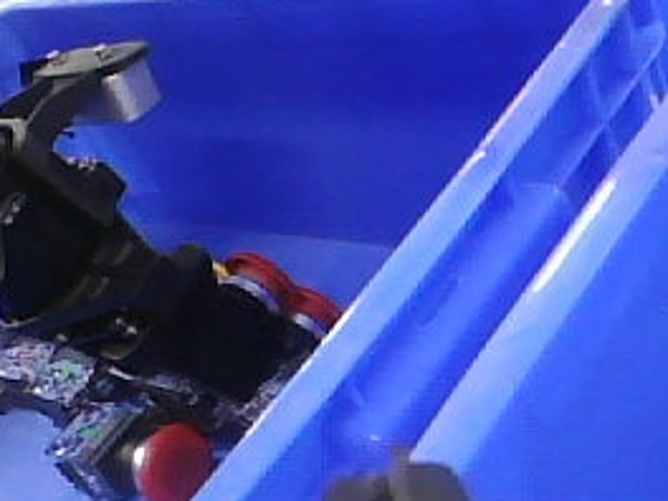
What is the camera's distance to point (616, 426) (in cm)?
31.3

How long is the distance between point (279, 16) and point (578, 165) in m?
0.211

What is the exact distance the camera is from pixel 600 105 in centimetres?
40.1

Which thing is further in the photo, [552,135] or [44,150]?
[44,150]

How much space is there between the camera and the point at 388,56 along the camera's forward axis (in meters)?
0.533

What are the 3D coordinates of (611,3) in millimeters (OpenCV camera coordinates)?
(91, -81, 405)

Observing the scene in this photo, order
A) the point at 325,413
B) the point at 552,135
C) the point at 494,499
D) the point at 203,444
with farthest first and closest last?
the point at 203,444 > the point at 552,135 > the point at 325,413 > the point at 494,499

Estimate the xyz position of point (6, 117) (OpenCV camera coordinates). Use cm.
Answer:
(-12.8, -5.2, 49.1)

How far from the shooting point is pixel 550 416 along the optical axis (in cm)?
29.2

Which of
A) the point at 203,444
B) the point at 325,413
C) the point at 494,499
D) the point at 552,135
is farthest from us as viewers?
the point at 203,444

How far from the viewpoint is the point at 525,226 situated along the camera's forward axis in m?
0.366

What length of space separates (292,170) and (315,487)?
0.334 metres

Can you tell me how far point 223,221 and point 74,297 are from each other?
22.6 cm

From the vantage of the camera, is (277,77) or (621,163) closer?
(621,163)

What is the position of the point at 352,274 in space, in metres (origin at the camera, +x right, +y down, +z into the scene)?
(0.010, 0.012, 0.634)

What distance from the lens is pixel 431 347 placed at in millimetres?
340

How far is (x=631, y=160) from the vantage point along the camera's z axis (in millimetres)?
329

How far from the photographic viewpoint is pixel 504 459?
28.0cm

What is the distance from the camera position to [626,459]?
31.7cm

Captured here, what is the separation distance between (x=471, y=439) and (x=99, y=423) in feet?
1.137

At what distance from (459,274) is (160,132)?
14.53 inches

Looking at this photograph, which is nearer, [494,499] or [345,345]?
[494,499]

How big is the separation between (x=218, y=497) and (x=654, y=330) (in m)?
0.120
